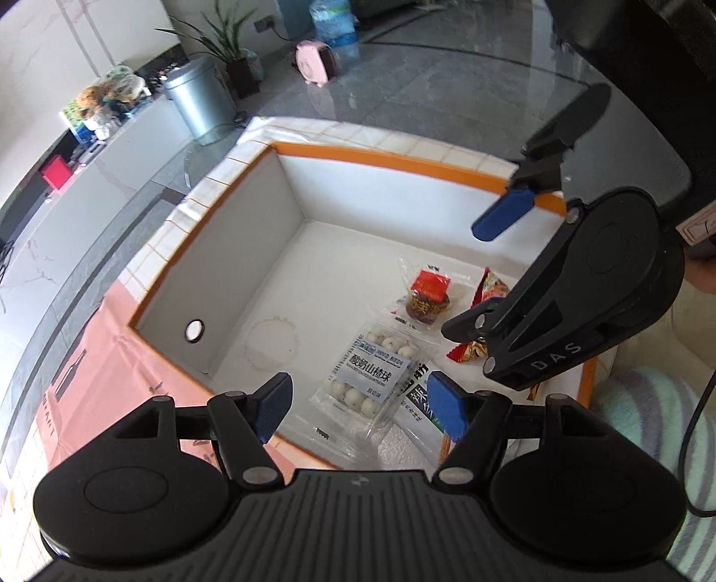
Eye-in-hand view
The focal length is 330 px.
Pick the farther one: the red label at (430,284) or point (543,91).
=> Point (543,91)
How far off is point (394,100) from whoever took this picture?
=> 125.1 cm
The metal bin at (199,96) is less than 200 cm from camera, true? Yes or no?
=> Yes
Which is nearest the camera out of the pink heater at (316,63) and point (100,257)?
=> Point (100,257)
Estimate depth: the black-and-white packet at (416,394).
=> 24.3 cm
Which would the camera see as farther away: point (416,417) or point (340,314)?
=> Point (340,314)
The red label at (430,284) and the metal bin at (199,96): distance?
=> 147.9 cm
